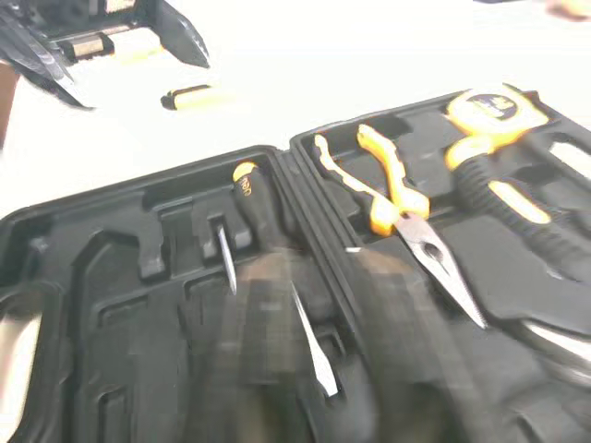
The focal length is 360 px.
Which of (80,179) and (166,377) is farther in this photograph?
(80,179)

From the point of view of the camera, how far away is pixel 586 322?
6.04 inches

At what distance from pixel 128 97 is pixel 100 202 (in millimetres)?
193

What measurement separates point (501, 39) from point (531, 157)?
0.231 meters

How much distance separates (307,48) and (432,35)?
145 mm

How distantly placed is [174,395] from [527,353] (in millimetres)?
152

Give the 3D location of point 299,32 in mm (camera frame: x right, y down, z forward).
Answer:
(7, -243, 464)

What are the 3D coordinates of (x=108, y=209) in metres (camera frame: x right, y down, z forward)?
(-0.124, -0.008, 0.242)

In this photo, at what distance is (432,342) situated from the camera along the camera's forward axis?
62mm

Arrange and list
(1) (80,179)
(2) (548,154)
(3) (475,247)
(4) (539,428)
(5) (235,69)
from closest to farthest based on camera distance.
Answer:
(4) (539,428) → (3) (475,247) → (2) (548,154) → (1) (80,179) → (5) (235,69)

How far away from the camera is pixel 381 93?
0.337 m

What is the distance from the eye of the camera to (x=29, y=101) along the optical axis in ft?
1.321

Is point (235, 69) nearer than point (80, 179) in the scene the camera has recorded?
No

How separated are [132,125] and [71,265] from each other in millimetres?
183

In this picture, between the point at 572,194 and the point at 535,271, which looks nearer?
the point at 535,271

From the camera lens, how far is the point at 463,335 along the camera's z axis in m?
0.159

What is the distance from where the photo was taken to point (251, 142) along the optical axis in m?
0.306

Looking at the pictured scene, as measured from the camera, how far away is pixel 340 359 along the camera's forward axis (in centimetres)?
16.0

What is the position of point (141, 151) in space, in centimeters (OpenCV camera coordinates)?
(-13.2, -6.1, 31.4)

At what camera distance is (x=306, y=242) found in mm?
202

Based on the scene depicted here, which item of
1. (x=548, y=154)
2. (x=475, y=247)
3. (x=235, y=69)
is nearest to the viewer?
(x=475, y=247)

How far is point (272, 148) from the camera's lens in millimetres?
258

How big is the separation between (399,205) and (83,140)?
0.295 meters
